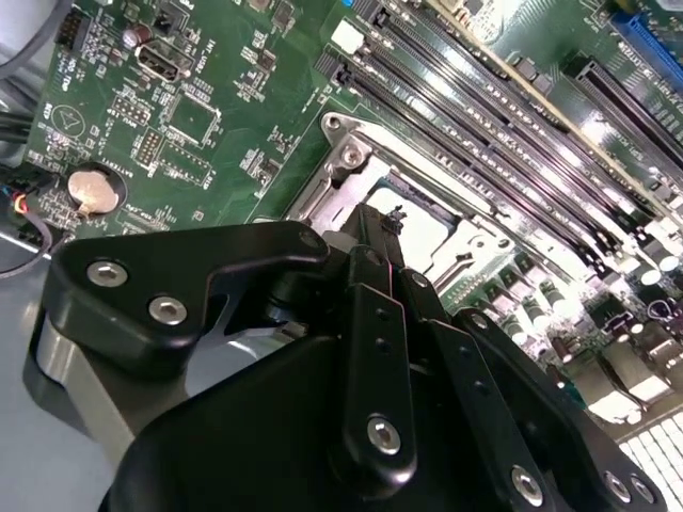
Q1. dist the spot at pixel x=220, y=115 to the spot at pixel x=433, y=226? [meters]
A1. Best guess: 0.097 m.

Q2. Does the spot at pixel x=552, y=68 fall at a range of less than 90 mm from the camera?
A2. No.

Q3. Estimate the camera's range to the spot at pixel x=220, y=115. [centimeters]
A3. The camera is 16.1 cm from the spot at pixel x=220, y=115.

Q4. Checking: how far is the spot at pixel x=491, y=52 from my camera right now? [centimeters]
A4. The depth is 14.8 cm.

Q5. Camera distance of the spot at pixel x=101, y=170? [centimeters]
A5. Roughly 17.0 cm.

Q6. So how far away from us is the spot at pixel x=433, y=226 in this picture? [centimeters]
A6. Maybe 17.9 cm.

